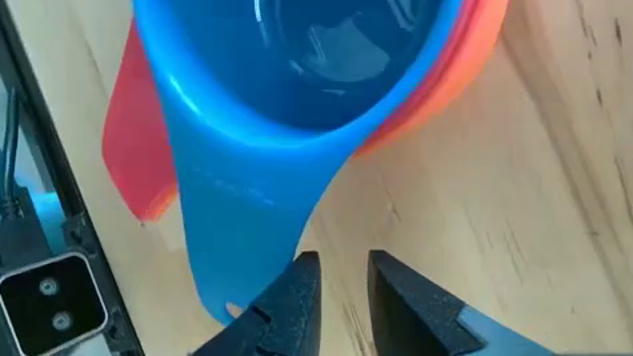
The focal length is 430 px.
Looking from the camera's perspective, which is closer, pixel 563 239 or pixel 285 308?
pixel 285 308

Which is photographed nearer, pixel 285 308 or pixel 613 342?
pixel 285 308

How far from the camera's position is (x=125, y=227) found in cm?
22.2

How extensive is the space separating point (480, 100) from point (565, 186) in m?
0.03

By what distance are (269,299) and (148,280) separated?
16.9cm

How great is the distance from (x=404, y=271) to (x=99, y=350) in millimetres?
223

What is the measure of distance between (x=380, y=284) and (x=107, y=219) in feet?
0.61

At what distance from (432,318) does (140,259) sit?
0.19m

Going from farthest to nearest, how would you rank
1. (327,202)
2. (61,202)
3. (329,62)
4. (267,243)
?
(61,202) > (327,202) > (329,62) > (267,243)

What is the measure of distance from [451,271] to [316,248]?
0.05 m

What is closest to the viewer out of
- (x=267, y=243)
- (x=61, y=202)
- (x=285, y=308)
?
(x=285, y=308)

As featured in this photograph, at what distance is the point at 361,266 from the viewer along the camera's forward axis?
160 millimetres

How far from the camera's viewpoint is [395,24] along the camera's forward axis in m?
0.12

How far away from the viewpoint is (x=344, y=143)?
0.271 ft

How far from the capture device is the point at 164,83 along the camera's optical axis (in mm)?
96

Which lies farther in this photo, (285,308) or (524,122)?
(524,122)

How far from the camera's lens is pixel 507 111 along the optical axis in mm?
128

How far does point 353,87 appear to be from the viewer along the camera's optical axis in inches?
5.09

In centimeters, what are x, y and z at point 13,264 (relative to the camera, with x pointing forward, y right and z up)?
(20.7, -15.0, -4.3)

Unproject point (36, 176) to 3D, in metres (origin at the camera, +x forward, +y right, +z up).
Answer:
(0.235, -0.156, 0.001)

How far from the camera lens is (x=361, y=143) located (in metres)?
0.08

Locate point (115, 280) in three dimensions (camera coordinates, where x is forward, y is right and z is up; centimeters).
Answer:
(23.6, -11.2, -5.7)

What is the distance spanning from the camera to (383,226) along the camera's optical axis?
0.501ft
